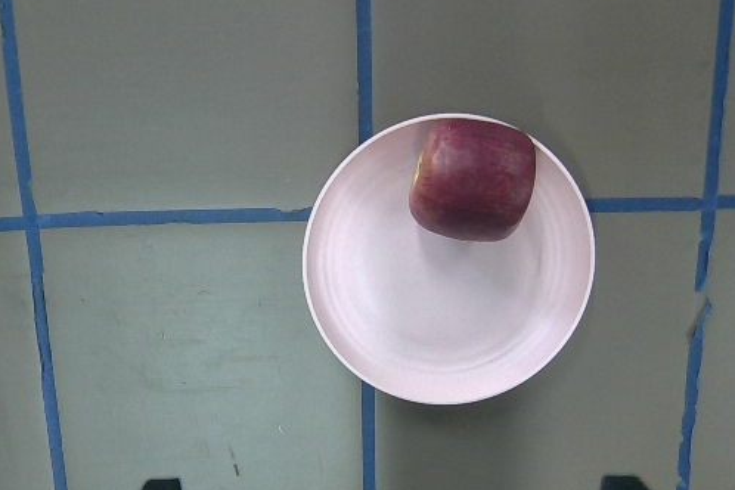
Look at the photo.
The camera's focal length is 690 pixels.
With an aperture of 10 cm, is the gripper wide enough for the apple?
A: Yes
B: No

A

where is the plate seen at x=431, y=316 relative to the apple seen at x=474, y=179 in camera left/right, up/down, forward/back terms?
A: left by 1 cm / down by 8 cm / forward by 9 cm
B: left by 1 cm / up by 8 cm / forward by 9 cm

A

